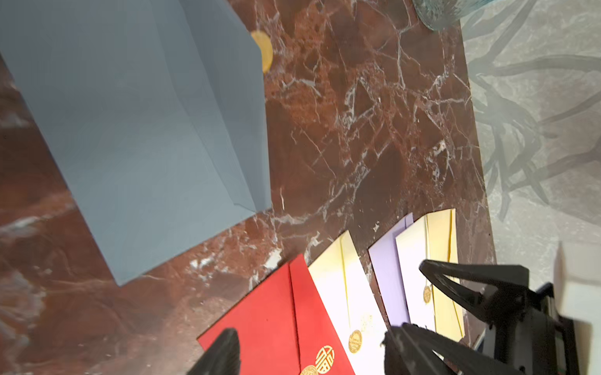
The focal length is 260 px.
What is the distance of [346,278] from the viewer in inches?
11.77

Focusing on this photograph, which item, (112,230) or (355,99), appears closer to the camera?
(112,230)

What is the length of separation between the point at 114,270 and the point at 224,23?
0.175m

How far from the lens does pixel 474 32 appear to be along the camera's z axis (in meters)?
0.606

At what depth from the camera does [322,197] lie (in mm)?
291

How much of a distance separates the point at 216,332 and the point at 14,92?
195 mm

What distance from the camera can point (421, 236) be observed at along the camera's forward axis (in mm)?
402

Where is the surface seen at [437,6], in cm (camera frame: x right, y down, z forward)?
(24.0, -29.5, 44.9)

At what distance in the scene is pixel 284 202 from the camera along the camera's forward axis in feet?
0.856

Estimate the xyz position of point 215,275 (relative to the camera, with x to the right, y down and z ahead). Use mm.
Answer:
(-68, 68, 217)

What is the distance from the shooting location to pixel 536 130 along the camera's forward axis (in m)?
0.559

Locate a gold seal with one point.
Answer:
[263, 51]

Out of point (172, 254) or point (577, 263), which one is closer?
point (577, 263)

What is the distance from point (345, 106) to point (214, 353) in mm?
292

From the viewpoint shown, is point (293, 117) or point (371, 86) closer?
point (293, 117)

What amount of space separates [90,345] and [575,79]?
0.812m

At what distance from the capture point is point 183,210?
0.673 feet

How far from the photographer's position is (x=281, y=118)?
265 millimetres
